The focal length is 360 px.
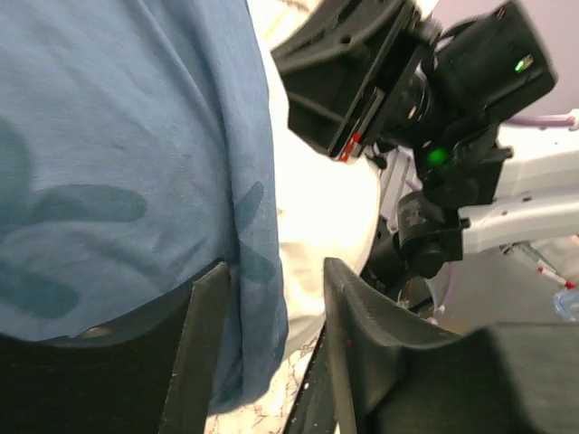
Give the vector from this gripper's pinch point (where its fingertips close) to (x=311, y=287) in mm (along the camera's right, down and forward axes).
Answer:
(17, 15, 33)

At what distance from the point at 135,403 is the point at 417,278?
53.7cm

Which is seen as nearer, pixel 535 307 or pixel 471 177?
pixel 471 177

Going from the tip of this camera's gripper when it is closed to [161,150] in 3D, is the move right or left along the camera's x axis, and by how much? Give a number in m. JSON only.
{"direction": "left", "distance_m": 0.039}

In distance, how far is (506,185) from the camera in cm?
31.5

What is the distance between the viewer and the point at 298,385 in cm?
36.0

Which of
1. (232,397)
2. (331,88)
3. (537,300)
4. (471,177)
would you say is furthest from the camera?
(537,300)

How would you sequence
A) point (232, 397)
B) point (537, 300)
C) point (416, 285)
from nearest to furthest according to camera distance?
point (232, 397)
point (416, 285)
point (537, 300)

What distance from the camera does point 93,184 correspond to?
0.11 metres

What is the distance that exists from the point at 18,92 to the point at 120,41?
3.7cm

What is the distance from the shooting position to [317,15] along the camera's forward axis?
213 mm

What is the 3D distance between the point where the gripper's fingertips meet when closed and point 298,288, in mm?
34

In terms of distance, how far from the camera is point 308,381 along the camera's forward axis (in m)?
0.37

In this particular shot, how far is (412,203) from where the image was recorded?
41.5 cm

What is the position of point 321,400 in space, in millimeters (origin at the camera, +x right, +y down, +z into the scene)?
(29, 184, 361)

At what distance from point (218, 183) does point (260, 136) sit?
0.081ft

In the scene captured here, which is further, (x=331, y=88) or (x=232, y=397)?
(x=331, y=88)

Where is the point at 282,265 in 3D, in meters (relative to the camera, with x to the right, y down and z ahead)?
(-0.005, 0.021, 0.170)

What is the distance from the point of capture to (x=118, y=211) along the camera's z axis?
0.12 metres

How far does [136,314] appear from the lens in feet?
0.29

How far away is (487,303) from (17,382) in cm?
66.4

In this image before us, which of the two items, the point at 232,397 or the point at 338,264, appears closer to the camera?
the point at 338,264

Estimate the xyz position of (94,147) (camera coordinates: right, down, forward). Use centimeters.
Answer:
(-6.2, -2.3, 11.1)

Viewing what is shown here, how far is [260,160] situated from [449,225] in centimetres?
29.4

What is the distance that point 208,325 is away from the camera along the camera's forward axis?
0.332 feet

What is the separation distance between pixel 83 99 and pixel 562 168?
0.36 meters

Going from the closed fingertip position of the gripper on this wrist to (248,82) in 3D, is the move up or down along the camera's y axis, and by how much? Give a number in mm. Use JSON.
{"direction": "up", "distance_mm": 73}
